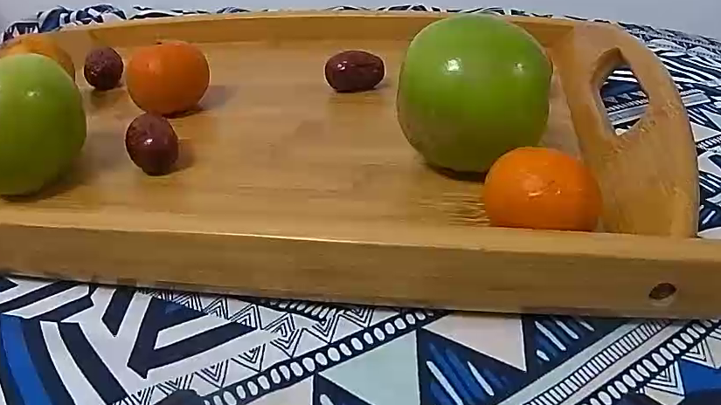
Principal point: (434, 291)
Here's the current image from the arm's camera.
Query: Write the position of the small orange mandarin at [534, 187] relative to the camera as x, y, z, in inches, using the axes x right, y down, z forward.
Result: [1.3, -0.6, 7.2]
